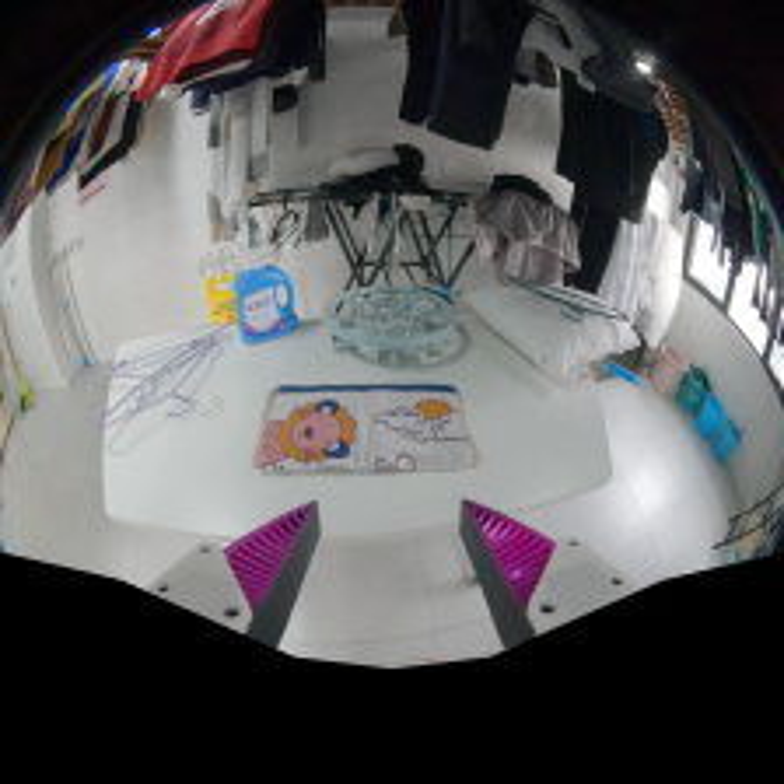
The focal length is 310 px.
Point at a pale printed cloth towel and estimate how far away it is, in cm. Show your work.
Pixel: (362, 432)
Edges: (264, 428), (467, 428)
Apparent size = 467 - 264 = 203 px
Actual size: about 34.6 cm
Depth = focal length * actual size / apparent size = 310 * 34.6 / 203 = 52.8 cm
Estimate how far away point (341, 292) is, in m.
1.88
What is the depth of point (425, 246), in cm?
166.5
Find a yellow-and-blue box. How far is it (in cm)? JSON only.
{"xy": [222, 302], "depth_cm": 148.8}
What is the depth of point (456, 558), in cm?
107.6
